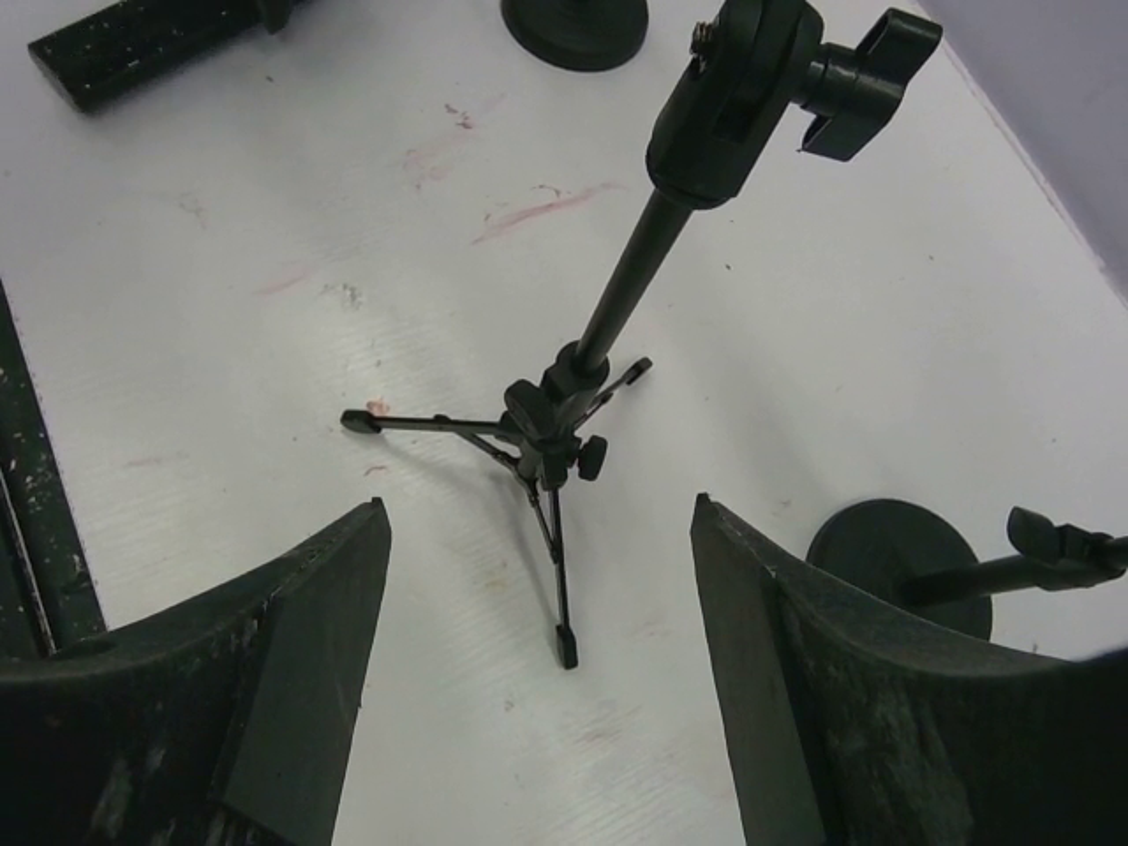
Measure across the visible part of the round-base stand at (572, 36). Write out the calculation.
True size ~ 9.6 cm
Edge pixels: (513, 36), (644, 36)
Apparent size = 644 - 513 = 131 px
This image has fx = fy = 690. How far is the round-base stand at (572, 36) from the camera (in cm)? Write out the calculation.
Distance = focal length * true size / apparent size = 690 * 9.6 / 131 = 50.6 cm
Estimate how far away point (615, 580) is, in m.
0.385
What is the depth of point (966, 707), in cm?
4.8
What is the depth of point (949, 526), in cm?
42.0
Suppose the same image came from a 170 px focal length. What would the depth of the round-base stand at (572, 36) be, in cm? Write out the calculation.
Distance = focal length * true size / apparent size = 170 * 9.6 / 131 = 12.5 cm
